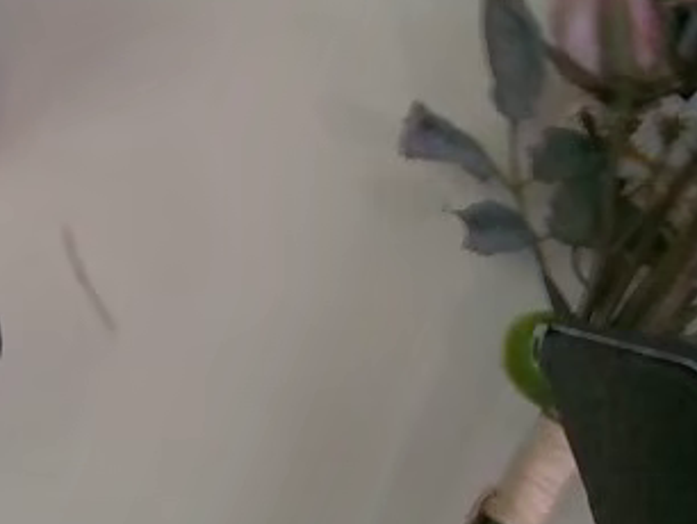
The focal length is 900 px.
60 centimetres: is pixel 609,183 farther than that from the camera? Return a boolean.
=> false
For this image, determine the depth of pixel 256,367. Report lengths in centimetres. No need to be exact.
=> roughly 24 centimetres
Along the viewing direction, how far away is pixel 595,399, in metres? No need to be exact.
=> roughly 0.10 metres
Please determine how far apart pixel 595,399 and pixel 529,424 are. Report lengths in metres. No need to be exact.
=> roughly 0.15 metres
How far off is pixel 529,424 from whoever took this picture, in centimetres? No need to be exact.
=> roughly 24 centimetres
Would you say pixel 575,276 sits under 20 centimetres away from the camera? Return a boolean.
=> false
